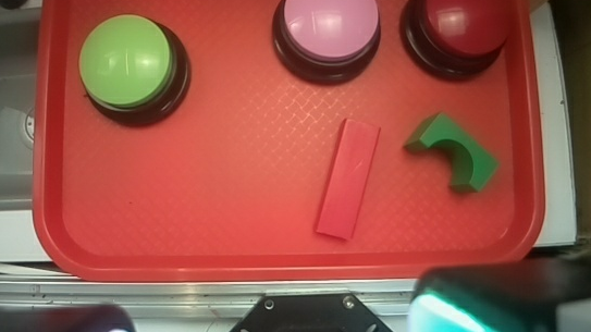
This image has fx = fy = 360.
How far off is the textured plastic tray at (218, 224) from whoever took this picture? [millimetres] 284 millimetres
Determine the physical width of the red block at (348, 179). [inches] 1.1 inches
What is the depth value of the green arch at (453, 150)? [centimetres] 28.0 centimetres
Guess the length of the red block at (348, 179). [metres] 0.089 metres
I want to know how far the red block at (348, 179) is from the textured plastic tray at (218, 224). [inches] 4.2 inches
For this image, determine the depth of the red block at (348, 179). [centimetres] 27.3 centimetres
